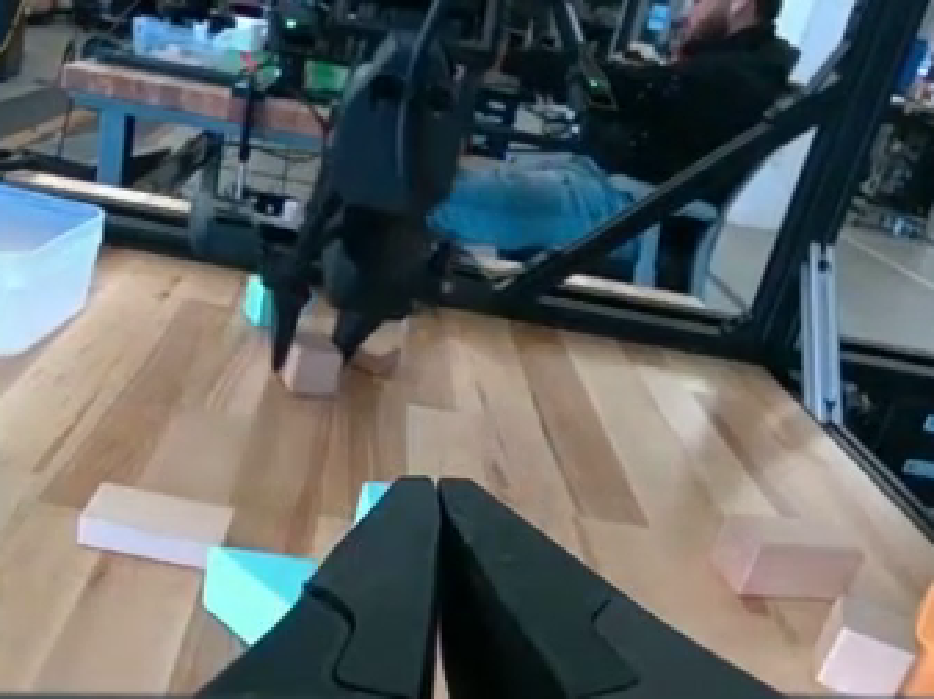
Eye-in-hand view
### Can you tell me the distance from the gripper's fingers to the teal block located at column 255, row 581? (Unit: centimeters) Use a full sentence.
Right now, the teal block located at column 255, row 581 is 23.7 centimeters from the gripper tips.

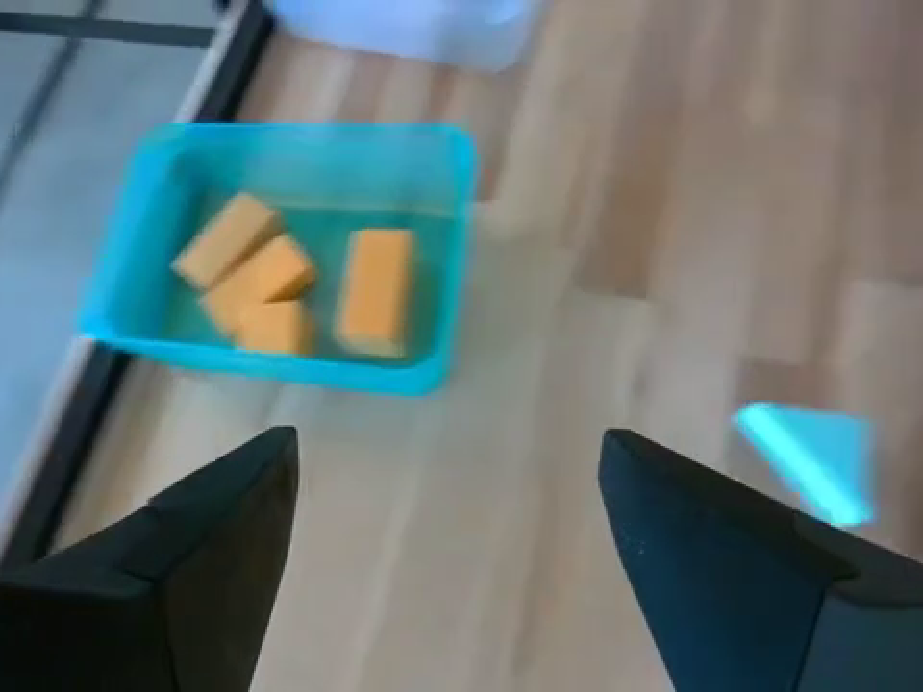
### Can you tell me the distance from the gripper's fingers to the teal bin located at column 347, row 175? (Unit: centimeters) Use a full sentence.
Right now, the teal bin located at column 347, row 175 is 26.9 centimeters from the gripper tips.

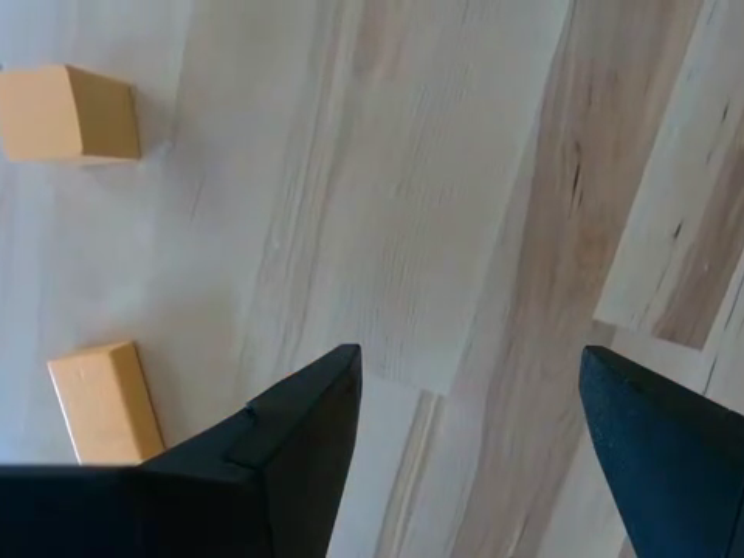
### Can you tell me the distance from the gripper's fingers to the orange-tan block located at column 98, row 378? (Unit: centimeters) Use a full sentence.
Right now, the orange-tan block located at column 98, row 378 is 17.4 centimeters from the gripper tips.

